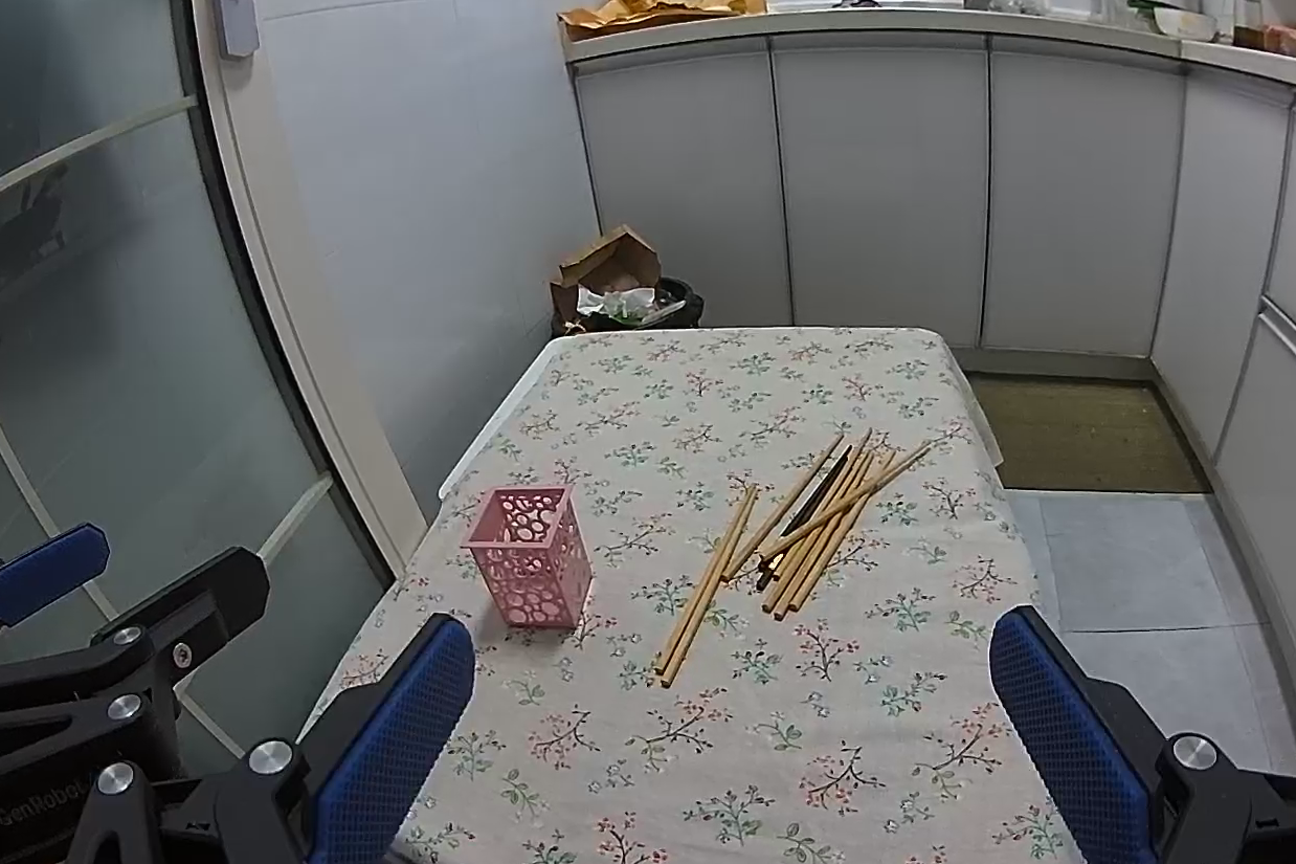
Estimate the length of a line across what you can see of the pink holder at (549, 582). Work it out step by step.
Real span: about 12.3 cm
Opposite edges: (510, 488), (547, 627)
Apparent span = sqrt((547 - 510)^2 + (627 - 488)^2) = 144 px
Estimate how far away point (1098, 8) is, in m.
1.15
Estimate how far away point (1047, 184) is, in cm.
105.5
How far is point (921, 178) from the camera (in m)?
1.11
